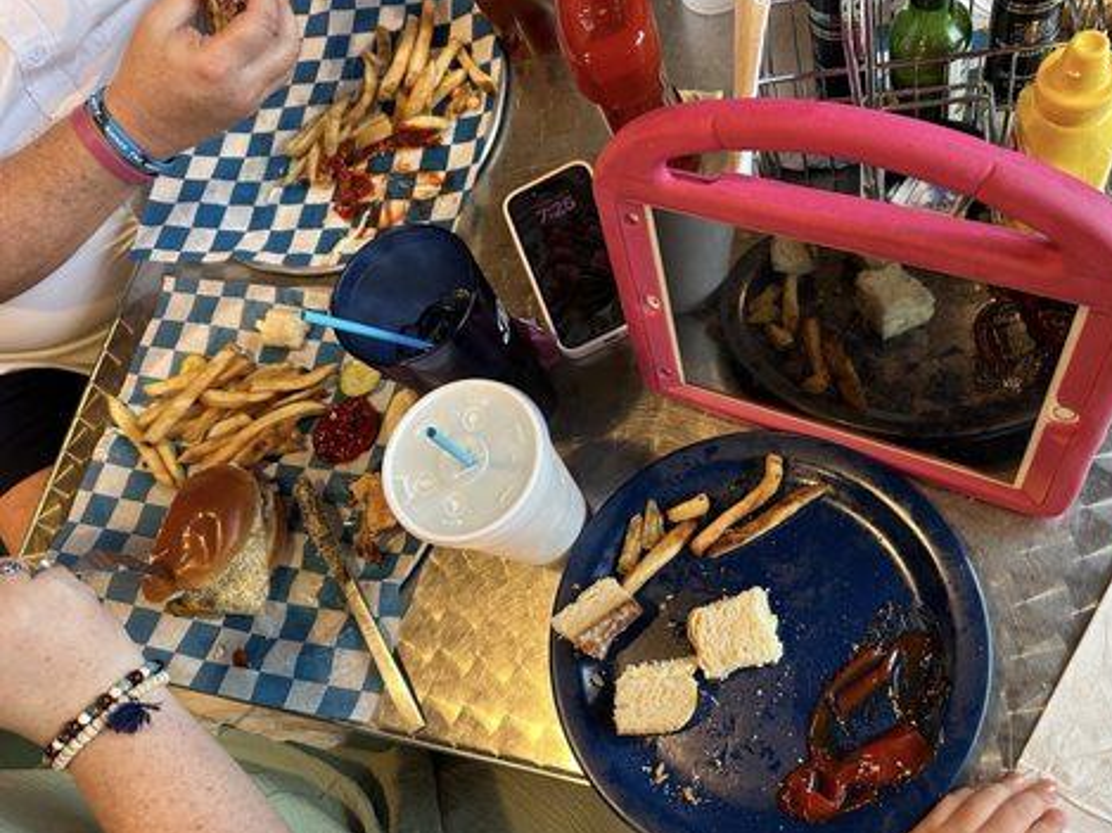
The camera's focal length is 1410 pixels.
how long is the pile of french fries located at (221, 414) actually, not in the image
15.3 cm.
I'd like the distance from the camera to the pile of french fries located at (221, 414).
104.7 cm.
